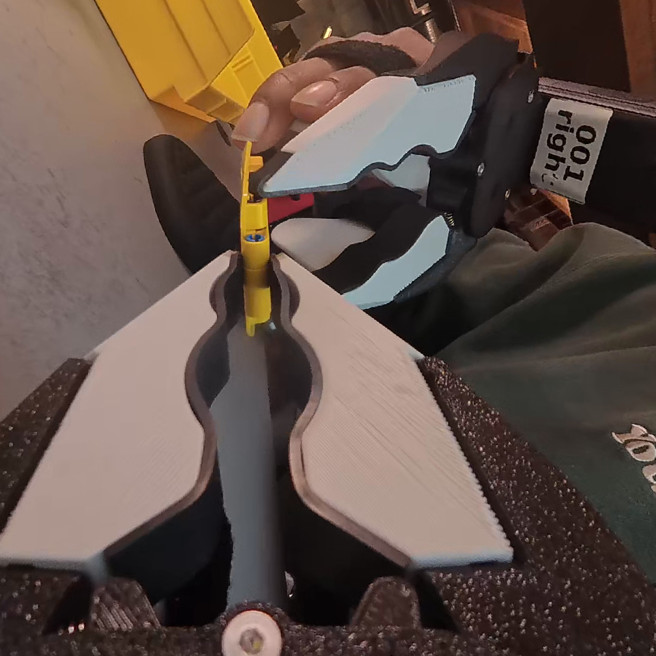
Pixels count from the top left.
What's the distance from my viewpoint to the point at (568, 122)? I need it in cm. Number only. 23.2
How far back from the lens is the point at (25, 306)? I need it in cm. Number only. 17.1
Which lies at a shorter distance from the camera: the point at (628, 352) or the point at (409, 534)? point at (409, 534)
how far away is the point at (634, 88) from the camera in this shot
I need it in cm. Number only. 395.4
Relative to the point at (348, 546), how far back does the point at (579, 79) sit? I need it in cm. Number only. 396.7
I want to know how far the point at (579, 79) is from the point at (628, 352). I need it in cm. Number only. 445.5
